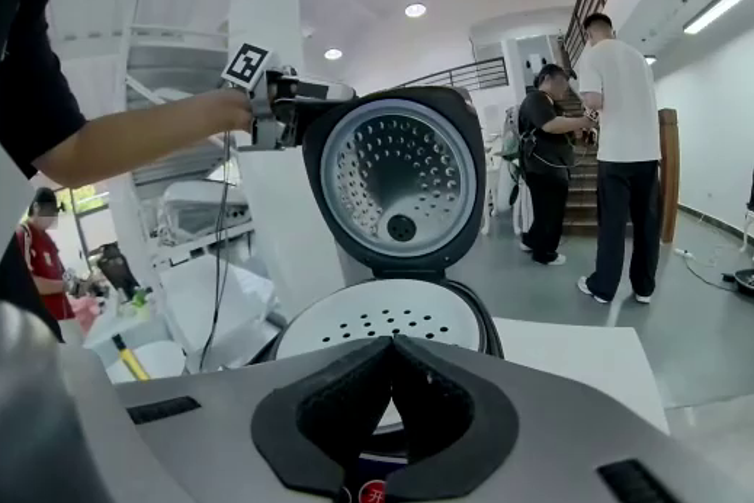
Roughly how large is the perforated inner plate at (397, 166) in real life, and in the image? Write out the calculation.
Physical size: about 23.3 cm
Edges: (398, 99), (398, 256)
Apparent size = 256 - 99 = 157 px
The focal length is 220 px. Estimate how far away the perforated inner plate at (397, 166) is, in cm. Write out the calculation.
Distance = focal length * physical size / apparent size = 220 * 23.3 / 157 = 32.6 cm
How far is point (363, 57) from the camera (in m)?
5.846
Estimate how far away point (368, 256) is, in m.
0.366
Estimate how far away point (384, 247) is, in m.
0.359
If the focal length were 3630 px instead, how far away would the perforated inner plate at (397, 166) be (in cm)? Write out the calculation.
Distance = focal length * physical size / apparent size = 3630 * 23.3 / 157 = 538.7 cm
